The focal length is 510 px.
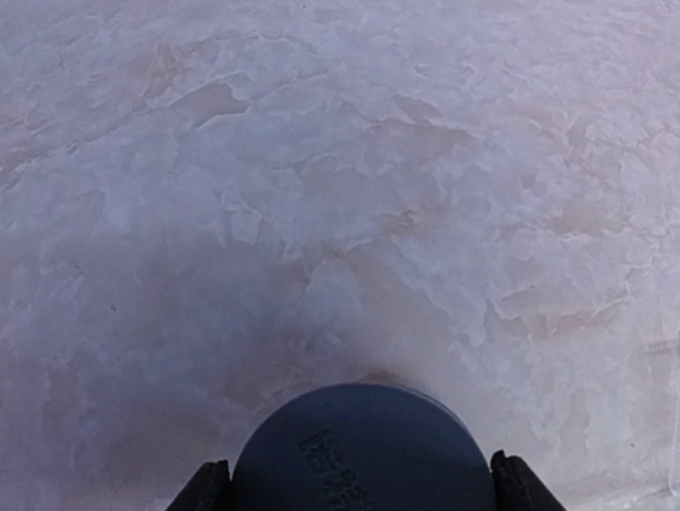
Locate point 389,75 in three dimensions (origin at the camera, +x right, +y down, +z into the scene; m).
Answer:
(0.028, -0.103, 0.276)

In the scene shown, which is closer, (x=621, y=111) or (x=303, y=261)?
(x=303, y=261)

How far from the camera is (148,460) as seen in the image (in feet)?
0.60

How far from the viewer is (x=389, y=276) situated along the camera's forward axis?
0.737 feet

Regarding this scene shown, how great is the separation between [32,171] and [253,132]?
124mm

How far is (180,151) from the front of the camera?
24.6cm

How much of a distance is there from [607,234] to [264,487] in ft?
0.74

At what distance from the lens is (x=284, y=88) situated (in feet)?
0.88

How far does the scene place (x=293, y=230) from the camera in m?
0.23

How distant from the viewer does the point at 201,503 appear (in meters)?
0.08

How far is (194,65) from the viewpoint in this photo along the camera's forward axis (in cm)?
27.1

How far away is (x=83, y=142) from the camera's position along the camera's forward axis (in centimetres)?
24.5

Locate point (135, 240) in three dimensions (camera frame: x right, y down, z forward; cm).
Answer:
(-9.5, -0.6, 22.4)

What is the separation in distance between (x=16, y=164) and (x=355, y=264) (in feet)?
0.63

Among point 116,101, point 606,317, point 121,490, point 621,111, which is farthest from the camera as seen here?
point 621,111

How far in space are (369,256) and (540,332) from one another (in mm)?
86

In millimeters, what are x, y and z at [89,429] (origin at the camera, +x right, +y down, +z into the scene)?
(-105, 74, 187)

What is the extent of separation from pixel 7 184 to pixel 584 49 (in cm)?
37.2

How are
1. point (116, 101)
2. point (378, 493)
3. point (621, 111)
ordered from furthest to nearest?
point (621, 111) > point (116, 101) > point (378, 493)

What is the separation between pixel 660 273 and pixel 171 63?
299 mm

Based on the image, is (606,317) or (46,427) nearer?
(46,427)

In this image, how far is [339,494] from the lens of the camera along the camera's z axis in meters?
0.08

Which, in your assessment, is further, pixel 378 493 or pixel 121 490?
pixel 121 490
